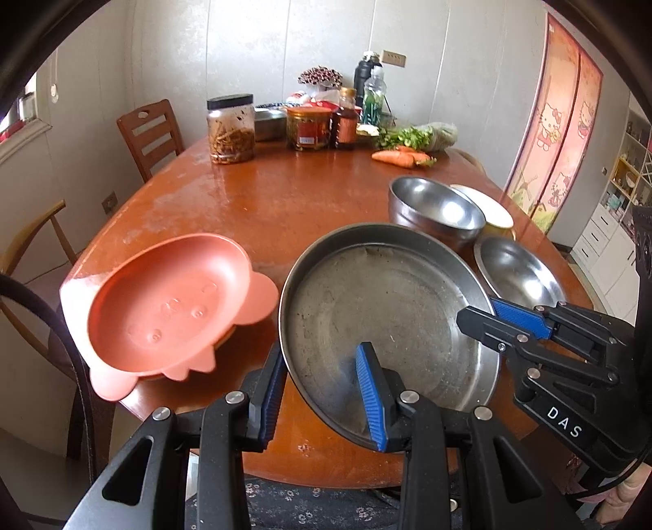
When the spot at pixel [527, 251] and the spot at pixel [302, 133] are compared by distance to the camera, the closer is the spot at pixel [527, 251].
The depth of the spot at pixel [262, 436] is seven centimetres.
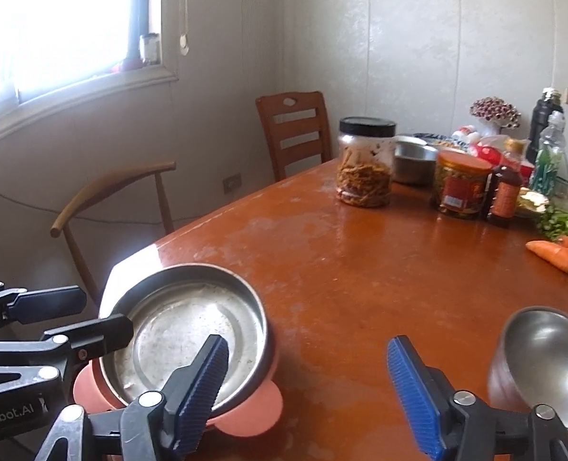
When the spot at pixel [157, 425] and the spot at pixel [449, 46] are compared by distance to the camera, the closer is the spot at pixel [157, 425].
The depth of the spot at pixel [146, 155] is ninety-nine centimetres.
